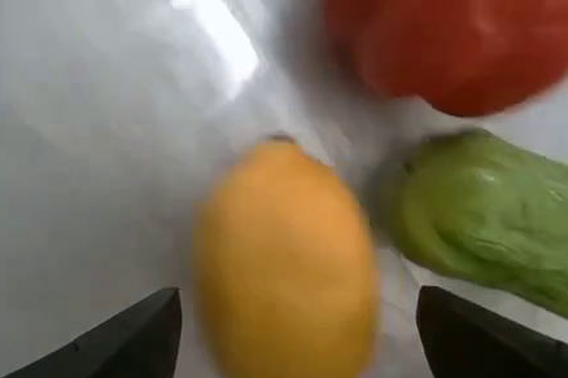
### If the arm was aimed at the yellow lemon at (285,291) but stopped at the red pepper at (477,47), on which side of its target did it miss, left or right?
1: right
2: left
1

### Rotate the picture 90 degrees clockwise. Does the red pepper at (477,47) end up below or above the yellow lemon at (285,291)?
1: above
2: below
2

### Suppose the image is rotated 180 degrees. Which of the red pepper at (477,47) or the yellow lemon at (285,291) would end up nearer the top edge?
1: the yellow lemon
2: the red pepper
1

